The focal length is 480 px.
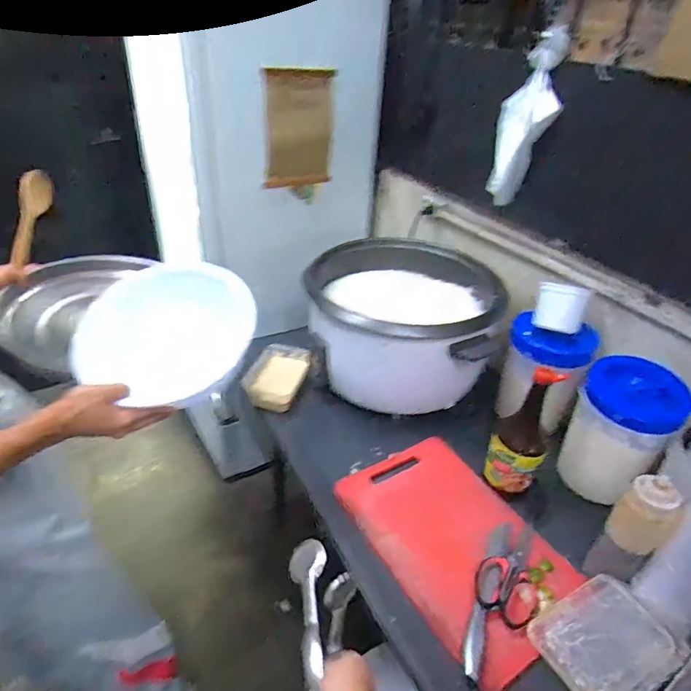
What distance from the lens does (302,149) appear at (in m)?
1.296

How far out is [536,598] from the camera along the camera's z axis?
2.435 ft

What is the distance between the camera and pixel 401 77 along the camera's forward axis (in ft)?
4.273

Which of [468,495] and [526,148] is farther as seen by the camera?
[526,148]

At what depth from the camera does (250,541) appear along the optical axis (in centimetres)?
156.9

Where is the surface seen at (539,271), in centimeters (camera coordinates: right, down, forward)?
(44.1, -16.8, 108.1)

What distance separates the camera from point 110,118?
155.6 centimetres

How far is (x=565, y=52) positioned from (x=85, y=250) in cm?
160.7

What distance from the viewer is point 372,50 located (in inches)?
52.21

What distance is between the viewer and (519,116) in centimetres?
102.8

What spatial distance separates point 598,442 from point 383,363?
1.377ft

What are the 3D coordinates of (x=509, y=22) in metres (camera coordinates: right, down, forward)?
(0.351, -0.689, 1.016)

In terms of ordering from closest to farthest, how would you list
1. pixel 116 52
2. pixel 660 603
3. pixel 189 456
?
1. pixel 660 603
2. pixel 116 52
3. pixel 189 456

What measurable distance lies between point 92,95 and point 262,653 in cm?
180.9

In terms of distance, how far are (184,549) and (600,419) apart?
131.7 cm

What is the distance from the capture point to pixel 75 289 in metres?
0.954

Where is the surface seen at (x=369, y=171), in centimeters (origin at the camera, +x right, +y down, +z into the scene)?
(7.6, -54.2, 148.3)

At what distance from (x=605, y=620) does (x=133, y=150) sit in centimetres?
178.5

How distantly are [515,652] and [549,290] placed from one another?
0.643 meters

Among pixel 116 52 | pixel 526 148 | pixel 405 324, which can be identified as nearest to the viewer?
pixel 405 324

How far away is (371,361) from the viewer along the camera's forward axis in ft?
3.249

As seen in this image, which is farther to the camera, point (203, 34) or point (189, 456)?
point (189, 456)
